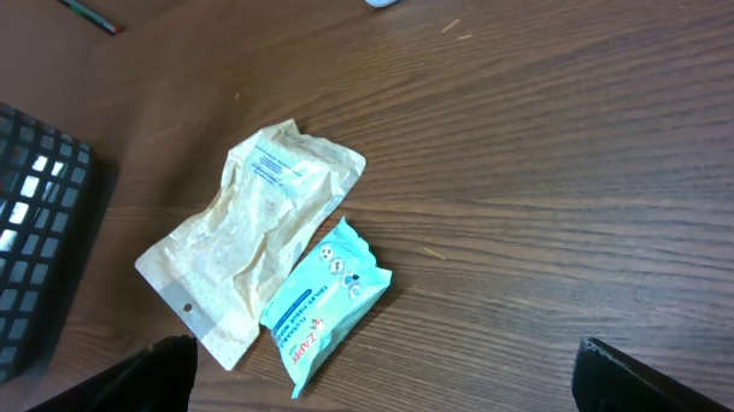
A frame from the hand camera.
Question: Suppose a robot must pull the white printed packet at (215, 269), not push it, so it ends up further off-centre in the image. Which side of the white printed packet at (215, 269) should the gripper hold, left or right?
Options: right | left
Answer: left

Question: Is a leftward sweep from the image centre the one that risks meeting the white printed packet at (215, 269)?
Options: no | yes
Answer: yes

